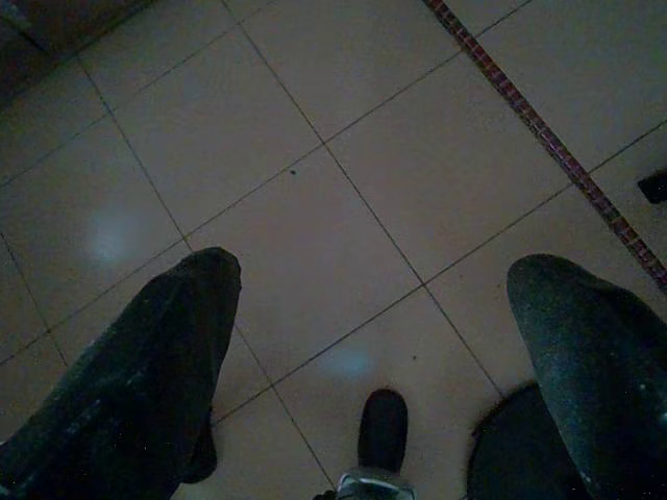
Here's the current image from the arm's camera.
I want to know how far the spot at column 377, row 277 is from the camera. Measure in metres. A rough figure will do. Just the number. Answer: 0.67
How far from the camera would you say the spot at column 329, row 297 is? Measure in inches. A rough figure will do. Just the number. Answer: 27
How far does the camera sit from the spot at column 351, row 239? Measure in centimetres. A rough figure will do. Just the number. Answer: 69
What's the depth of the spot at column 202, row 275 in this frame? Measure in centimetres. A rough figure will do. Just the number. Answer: 8
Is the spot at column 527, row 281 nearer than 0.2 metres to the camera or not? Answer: Yes.
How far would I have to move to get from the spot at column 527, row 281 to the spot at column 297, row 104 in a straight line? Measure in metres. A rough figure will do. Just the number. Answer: 0.70
